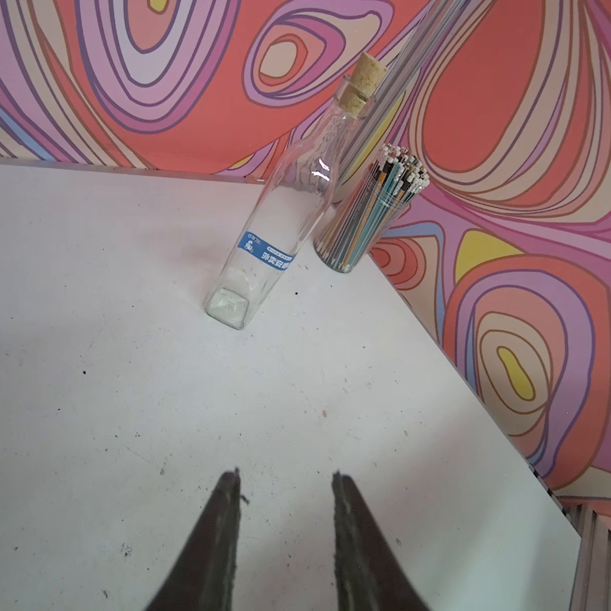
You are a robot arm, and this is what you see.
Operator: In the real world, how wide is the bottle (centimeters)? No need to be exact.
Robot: 5
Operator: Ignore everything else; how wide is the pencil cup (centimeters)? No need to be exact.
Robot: 8
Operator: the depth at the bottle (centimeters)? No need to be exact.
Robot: 28
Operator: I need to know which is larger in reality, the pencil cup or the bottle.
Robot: bottle
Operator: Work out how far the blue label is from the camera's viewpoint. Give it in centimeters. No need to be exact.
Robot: 32
